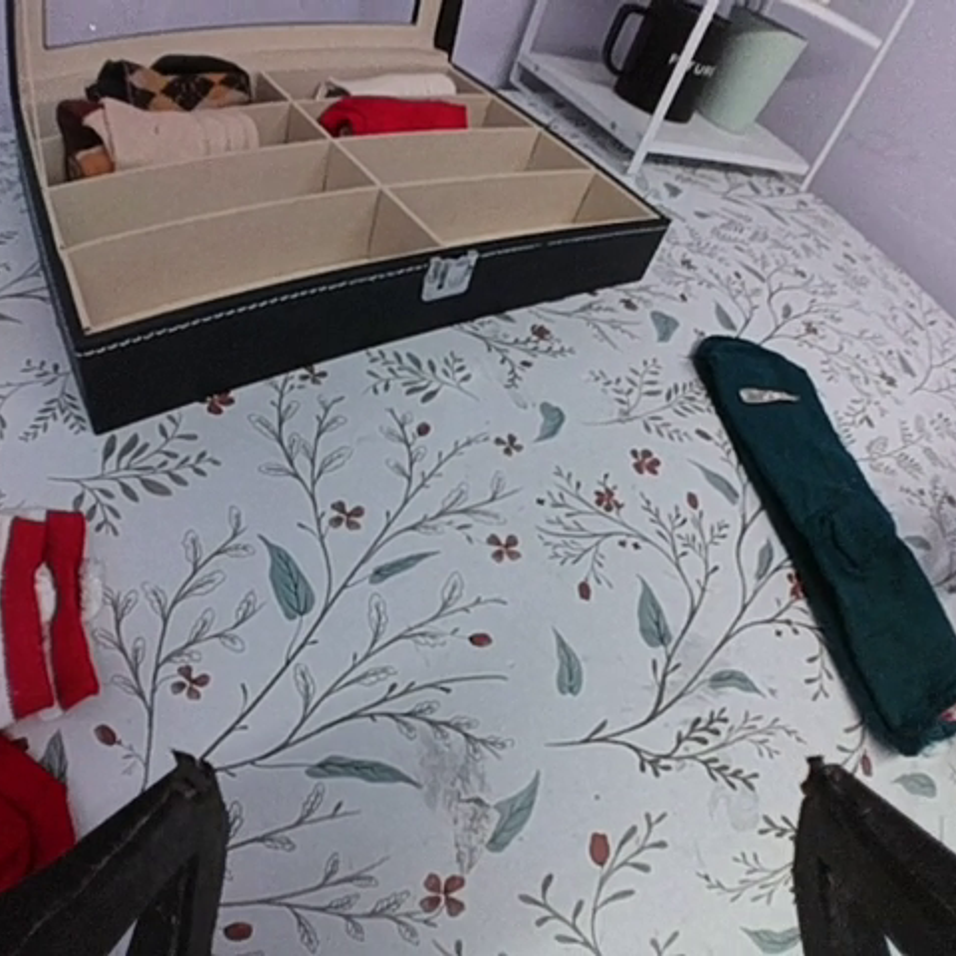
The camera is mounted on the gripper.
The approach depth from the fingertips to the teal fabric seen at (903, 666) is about 5.6 in.
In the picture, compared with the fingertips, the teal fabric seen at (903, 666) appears higher.
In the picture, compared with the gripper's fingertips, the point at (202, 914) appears lower.
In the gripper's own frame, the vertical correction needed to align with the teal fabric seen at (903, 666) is 4.4 in down.
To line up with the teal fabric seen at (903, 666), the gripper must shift right.
